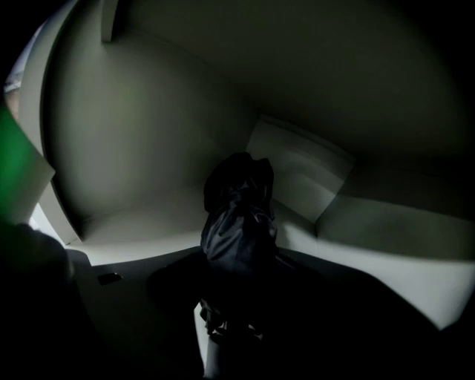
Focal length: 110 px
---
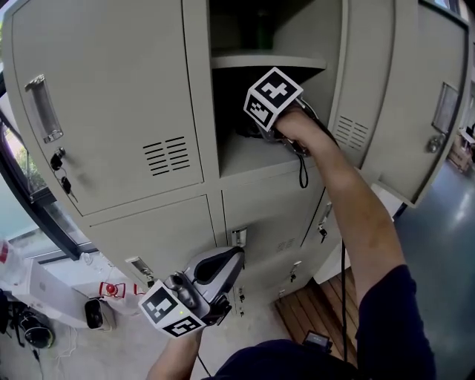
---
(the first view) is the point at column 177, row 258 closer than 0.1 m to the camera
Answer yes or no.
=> Yes.
